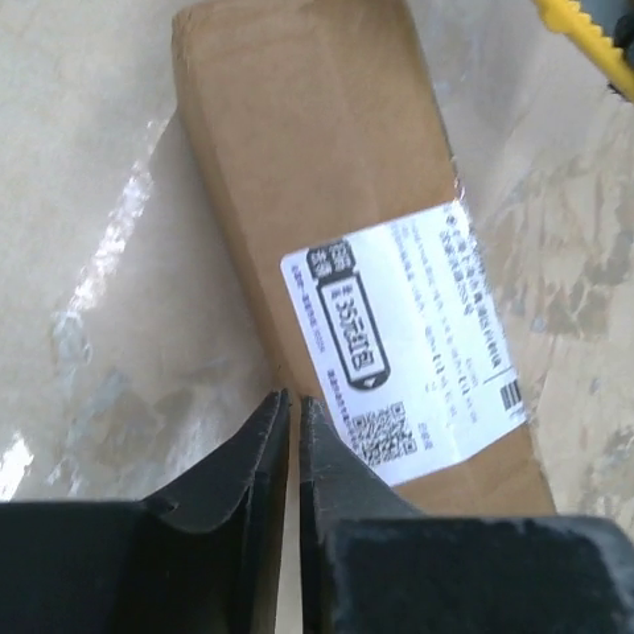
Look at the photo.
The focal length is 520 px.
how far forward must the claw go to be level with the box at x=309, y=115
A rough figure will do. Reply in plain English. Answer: Depth-wise, along the approach, the box lies in front of the fingers by 6 cm.
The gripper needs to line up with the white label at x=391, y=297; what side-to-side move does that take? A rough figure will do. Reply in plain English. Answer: The sideways correction needed to align the end effector with the white label is 3 cm right.
